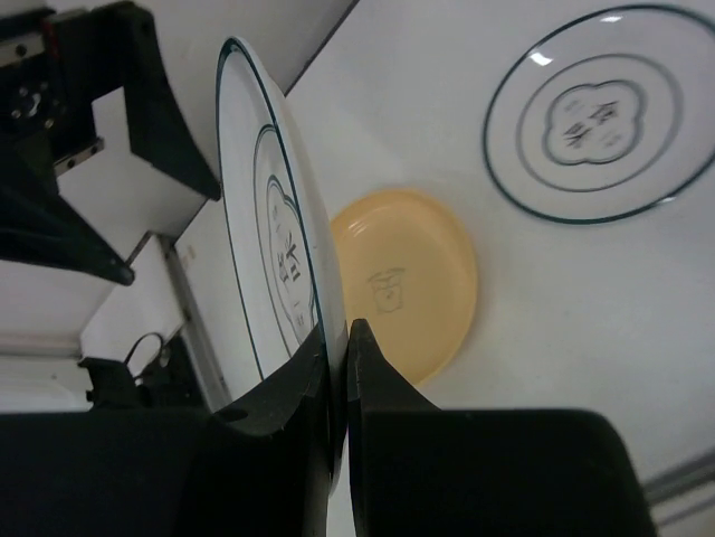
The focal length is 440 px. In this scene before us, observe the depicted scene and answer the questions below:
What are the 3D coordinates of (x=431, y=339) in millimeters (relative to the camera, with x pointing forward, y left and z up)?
(394, -64, -60)

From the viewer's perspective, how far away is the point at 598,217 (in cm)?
33.9

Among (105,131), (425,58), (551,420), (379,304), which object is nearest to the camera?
(551,420)

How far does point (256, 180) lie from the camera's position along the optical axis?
0.624 feet

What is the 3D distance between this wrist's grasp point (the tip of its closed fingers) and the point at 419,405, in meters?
0.074

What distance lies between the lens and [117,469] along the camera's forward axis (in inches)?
1.22

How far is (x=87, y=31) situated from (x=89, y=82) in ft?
0.088

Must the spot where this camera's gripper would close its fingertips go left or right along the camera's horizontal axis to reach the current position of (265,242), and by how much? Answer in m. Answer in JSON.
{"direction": "left", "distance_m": 0.037}

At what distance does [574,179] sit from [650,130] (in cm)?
6.1

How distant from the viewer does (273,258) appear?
19.8cm

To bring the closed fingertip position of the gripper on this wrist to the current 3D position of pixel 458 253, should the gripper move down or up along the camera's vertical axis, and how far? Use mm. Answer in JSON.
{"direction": "up", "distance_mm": 35}

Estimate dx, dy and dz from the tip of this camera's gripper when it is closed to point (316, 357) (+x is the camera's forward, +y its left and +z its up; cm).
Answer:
(-4.2, 0.5, -0.1)

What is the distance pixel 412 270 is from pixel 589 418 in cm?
39.1

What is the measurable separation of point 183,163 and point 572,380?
1.061ft

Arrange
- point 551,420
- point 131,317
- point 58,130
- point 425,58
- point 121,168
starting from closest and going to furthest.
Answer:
point 551,420, point 58,130, point 425,58, point 121,168, point 131,317

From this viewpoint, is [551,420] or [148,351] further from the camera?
[148,351]

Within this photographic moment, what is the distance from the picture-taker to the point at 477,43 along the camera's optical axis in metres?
0.437

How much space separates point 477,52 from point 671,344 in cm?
31.5

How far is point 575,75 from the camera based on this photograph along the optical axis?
0.371 meters

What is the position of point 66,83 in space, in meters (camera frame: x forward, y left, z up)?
(0.239, 0.161, 0.103)

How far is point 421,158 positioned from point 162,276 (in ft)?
1.504

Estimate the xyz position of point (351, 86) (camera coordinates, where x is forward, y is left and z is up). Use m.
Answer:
(0.531, 0.010, 0.223)

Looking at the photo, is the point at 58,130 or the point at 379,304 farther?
the point at 379,304

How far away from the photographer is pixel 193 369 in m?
0.597

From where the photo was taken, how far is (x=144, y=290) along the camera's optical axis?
2.335 ft

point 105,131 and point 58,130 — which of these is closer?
point 58,130

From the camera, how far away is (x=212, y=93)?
0.635 meters
